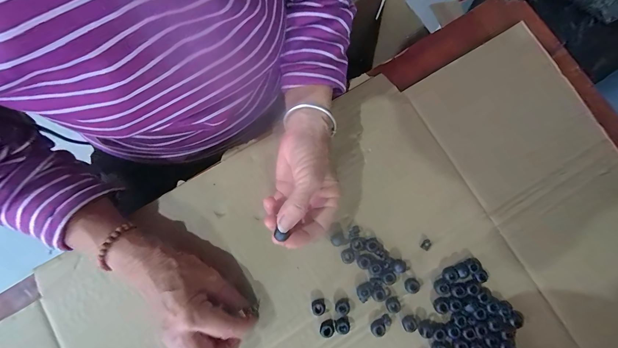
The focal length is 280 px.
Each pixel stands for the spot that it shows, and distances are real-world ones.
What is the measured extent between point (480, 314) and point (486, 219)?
4.14 inches

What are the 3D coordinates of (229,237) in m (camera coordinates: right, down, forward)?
(-0.089, 0.071, 0.314)

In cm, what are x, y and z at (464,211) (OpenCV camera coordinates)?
(18.4, 4.4, 33.0)

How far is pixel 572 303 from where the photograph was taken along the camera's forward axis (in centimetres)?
30.6

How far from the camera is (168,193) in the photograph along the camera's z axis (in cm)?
32.9

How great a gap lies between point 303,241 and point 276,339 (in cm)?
12.3

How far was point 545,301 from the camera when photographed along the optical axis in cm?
31.1

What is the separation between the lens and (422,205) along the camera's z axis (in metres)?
0.329

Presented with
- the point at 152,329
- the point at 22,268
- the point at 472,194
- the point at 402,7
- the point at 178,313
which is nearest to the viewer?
the point at 178,313

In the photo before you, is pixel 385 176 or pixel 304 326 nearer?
pixel 304 326

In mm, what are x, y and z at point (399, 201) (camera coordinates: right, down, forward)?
(107, 33, 331)

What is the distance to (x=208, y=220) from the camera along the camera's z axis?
319 millimetres

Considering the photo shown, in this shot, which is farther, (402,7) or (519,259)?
(402,7)

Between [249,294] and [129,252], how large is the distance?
0.125 m

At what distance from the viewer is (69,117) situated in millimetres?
230

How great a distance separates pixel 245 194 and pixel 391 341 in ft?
0.749

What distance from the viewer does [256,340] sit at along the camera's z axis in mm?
298

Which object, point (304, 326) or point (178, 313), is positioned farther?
point (304, 326)

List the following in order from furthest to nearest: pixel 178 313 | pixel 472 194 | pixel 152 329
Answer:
1. pixel 472 194
2. pixel 152 329
3. pixel 178 313

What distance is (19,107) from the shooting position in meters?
0.207

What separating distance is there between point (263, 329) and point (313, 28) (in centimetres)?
32.5

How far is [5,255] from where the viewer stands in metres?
1.281

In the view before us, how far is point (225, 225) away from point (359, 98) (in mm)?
225
